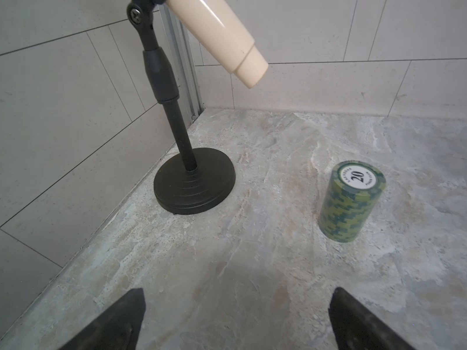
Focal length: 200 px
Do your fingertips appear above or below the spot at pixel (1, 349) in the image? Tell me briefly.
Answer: In the image, the fingertips are above the spot at pixel (1, 349).
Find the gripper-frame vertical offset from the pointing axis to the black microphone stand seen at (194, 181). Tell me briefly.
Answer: The gripper should go 1.0 in down.
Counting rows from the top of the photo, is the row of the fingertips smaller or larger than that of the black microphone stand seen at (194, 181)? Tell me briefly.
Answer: The row number is larger for the fingertips.
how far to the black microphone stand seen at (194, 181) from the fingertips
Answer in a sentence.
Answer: The gap between the jaw tips and the black microphone stand seen at (194, 181) is about 7.0 in.
